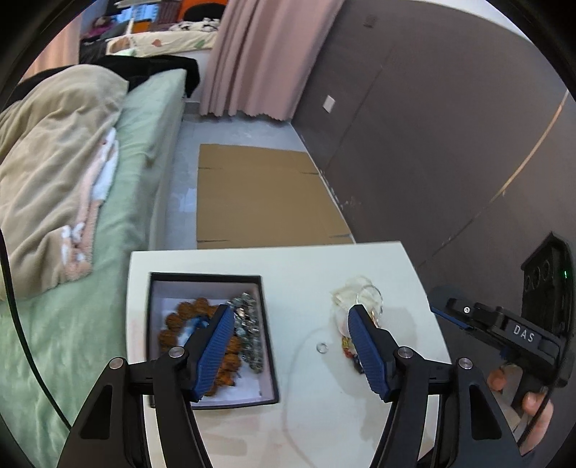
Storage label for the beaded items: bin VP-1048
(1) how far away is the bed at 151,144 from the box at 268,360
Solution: About 47.9 cm
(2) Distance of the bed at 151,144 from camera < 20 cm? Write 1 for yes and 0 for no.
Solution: 0
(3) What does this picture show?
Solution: It shows black gripper fingers over a white table with a box of beaded items and some loose trinkets, next to a bed in a room with a dark wall.
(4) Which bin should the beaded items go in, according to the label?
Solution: Bin VP-1048
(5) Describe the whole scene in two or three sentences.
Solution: A white table holds an open box with beaded items inside, and a few small pieces of jewellery and some pale, sheer material lie beside it. Black gripper fingers reach in from the bottom of the view. A bed with rumpled covers is on the left, and a dark wall and a pink curtain are behind.
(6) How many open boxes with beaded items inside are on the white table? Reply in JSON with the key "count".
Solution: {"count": 1}
